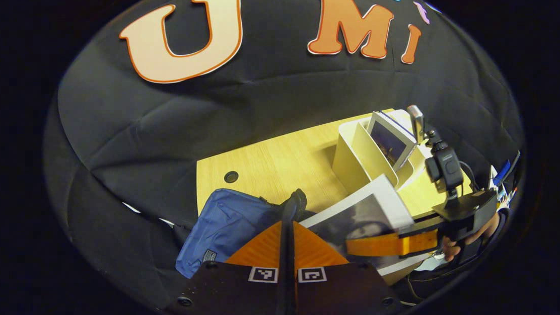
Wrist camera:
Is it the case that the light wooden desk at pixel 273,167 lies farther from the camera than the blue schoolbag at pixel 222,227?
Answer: yep
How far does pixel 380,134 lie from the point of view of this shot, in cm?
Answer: about 41.1 cm
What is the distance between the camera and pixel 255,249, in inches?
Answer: about 3.6 in
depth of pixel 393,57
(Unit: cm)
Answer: about 39.6 cm
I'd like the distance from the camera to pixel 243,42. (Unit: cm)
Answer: about 28.0 cm
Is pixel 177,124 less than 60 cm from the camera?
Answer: yep
